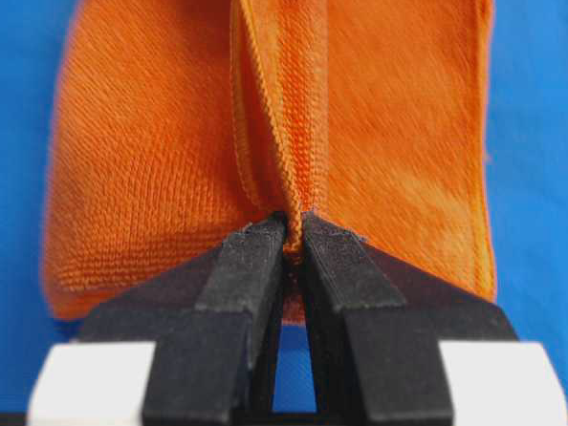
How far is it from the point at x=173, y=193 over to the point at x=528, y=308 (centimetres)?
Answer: 12.5
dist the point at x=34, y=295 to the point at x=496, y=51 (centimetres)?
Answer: 19.7
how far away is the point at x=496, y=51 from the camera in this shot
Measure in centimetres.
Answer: 24.0
